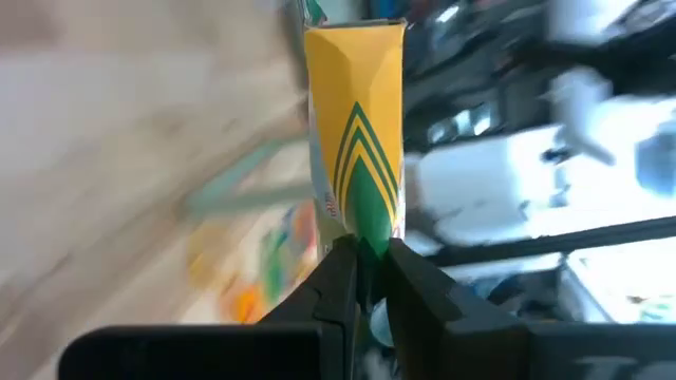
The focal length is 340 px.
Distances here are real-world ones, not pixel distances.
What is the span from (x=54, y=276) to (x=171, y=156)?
0.379 feet

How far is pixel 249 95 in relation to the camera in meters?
0.405

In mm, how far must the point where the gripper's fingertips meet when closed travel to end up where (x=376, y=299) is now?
17

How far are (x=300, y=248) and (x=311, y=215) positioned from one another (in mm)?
83

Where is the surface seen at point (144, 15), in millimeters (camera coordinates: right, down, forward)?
(-145, -132, 250)

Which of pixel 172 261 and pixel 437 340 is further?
pixel 172 261

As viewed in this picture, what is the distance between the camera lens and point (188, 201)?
0.261 metres

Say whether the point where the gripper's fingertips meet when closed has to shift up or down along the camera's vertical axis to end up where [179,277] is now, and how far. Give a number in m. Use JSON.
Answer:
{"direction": "down", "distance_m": 0.039}

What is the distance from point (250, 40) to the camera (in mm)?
435

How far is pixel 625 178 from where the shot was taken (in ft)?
10.432

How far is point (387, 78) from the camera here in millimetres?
86

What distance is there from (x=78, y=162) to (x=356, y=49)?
173 millimetres

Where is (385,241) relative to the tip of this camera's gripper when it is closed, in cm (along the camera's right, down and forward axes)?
(0.2, -0.6, -1.5)

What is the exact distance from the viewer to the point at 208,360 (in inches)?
1.39

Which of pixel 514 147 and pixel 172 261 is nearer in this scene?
pixel 172 261

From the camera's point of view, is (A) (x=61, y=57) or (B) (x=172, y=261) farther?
(B) (x=172, y=261)

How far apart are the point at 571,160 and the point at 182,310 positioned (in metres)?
4.155

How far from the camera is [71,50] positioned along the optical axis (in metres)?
0.187

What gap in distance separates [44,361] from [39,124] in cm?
10.9

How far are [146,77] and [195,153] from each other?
0.067m

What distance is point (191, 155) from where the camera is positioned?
27.5 centimetres

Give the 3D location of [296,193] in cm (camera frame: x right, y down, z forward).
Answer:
(-3.0, 0.0, 23.5)

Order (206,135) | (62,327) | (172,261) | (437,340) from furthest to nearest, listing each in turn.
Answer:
(206,135) → (172,261) → (62,327) → (437,340)

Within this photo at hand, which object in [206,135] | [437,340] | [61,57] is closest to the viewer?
[437,340]

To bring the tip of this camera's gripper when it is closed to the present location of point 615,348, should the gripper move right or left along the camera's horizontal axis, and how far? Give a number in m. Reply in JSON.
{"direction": "right", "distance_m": 0.019}

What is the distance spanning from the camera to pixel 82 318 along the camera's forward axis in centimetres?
16.6

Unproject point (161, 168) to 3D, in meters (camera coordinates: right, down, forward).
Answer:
(-0.126, -0.017, 0.239)
